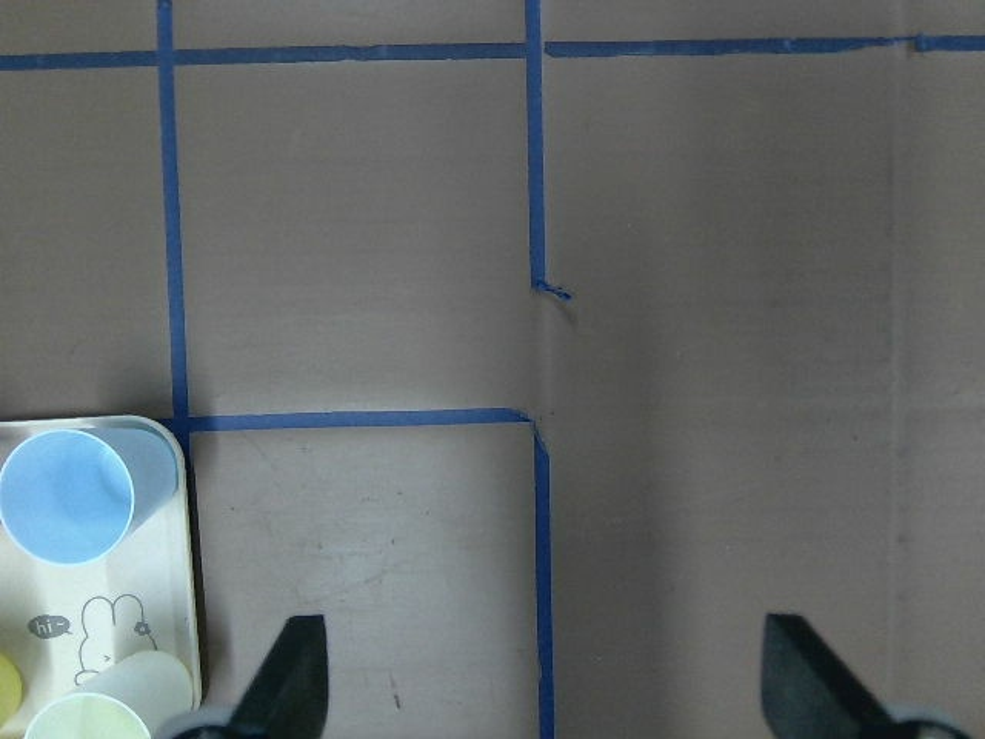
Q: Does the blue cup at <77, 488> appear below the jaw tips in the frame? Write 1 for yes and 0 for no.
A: 0.
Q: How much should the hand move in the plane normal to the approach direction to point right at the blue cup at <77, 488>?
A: 28.1 cm left / 4.8 cm down.
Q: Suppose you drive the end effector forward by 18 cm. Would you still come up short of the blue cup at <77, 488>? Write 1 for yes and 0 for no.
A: 1
